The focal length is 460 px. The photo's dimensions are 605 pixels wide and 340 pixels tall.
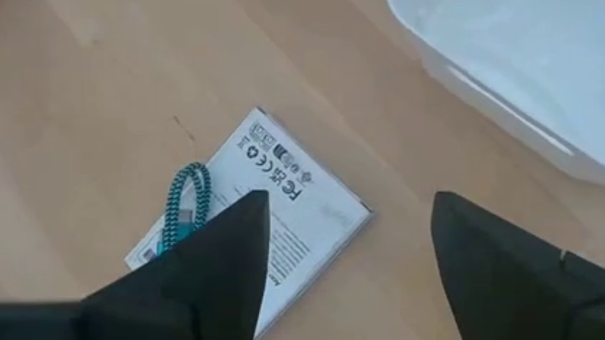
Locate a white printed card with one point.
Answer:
(279,206)

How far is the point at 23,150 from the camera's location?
310 millimetres

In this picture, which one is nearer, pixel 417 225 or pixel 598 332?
pixel 598 332

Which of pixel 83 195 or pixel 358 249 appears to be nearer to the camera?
pixel 358 249

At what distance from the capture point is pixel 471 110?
234mm

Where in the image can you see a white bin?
(594, 29)

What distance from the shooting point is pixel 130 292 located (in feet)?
0.207

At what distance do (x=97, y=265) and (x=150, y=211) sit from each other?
48mm

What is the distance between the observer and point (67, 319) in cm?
3.5

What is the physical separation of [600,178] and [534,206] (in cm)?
3.8

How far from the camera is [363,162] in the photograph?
247 mm

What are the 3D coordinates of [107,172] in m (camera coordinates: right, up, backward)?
(-0.122, -0.001, -0.290)

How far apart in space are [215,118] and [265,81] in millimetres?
37

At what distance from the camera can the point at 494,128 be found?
0.756 feet

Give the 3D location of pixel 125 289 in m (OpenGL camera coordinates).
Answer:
(-0.024, -0.016, -0.064)

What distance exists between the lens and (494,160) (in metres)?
0.229

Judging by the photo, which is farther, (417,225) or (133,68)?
(133,68)

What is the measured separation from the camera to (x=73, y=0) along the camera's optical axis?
12.23 inches

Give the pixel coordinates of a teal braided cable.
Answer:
[184,202]

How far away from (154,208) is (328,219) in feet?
0.366
